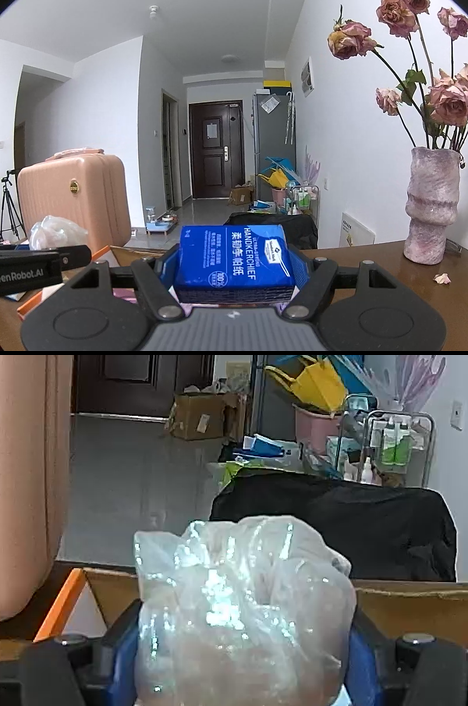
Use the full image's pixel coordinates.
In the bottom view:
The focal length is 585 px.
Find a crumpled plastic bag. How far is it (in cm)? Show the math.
Position in the image: (243, 636)
Endpoints: (138, 638), (348, 638)
Span in the image = 348 - 138 = 210 px
True span: about 4.4 cm
Distance = focal length * true span / span in the image = 585 * 4.4 / 210 = 12.3 cm
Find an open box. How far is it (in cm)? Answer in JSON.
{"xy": [446, 594], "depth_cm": 34.5}
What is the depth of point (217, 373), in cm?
457.2
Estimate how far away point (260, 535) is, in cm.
13.0
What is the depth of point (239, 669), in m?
0.113
